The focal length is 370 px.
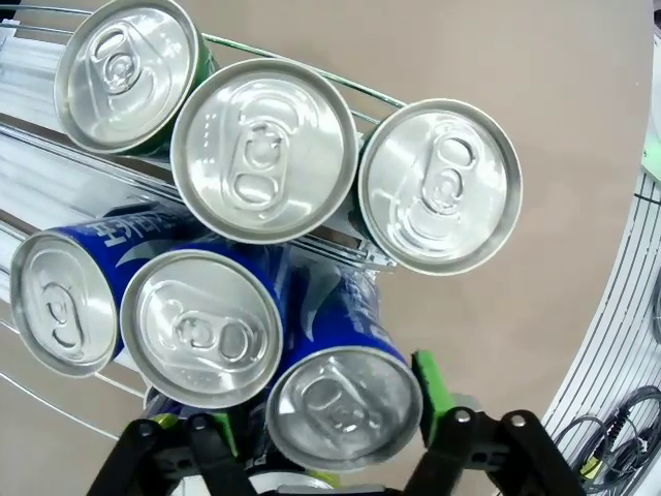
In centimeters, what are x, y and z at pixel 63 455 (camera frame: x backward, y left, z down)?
(-26.2, 27.1, 20.6)

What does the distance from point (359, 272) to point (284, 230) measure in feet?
0.475

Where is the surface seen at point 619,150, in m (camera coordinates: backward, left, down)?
(-0.257, -0.262, -0.092)

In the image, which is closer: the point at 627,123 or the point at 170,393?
the point at 170,393

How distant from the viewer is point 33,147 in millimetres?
210

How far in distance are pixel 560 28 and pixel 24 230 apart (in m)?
0.472

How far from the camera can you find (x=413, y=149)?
0.101m

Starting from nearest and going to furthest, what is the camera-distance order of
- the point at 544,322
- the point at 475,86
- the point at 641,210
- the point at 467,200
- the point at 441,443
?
the point at 441,443 → the point at 467,200 → the point at 475,86 → the point at 544,322 → the point at 641,210

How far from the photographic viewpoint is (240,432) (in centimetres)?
11.6

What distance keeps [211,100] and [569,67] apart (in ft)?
0.977

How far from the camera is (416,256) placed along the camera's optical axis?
107 mm

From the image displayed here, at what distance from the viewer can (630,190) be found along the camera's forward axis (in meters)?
0.264

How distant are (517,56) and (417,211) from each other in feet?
0.742

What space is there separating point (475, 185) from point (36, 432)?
0.426 meters

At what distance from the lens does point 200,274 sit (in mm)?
102

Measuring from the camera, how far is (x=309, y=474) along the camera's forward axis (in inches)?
5.41

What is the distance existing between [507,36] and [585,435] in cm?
62.7

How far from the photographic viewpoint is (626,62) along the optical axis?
242 millimetres

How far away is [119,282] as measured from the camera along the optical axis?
0.355 feet

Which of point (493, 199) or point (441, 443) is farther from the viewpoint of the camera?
point (493, 199)

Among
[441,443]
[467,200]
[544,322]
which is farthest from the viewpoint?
[544,322]

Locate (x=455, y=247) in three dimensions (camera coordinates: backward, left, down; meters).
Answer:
(-0.108, -0.037, -0.001)

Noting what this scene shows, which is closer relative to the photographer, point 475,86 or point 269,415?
point 269,415
